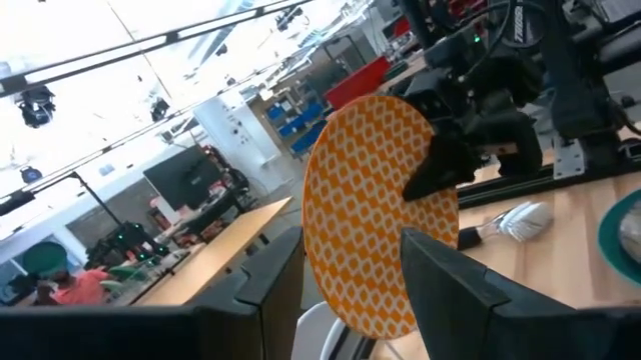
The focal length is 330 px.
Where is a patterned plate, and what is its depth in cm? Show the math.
Pixel: (373, 144)
Opposite edges: (380, 96), (380, 338)
Size in the image = 338 − 96 = 242 px
Actual size ≈ 20.2 cm
Depth = focal length × actual size ÷ size in the image = 330 × 20.2 ÷ 242 = 27.5 cm
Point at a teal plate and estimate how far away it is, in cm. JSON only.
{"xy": [608, 223], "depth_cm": 45.7}
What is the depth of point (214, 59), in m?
4.956
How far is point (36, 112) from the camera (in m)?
3.613
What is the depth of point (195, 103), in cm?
492.4
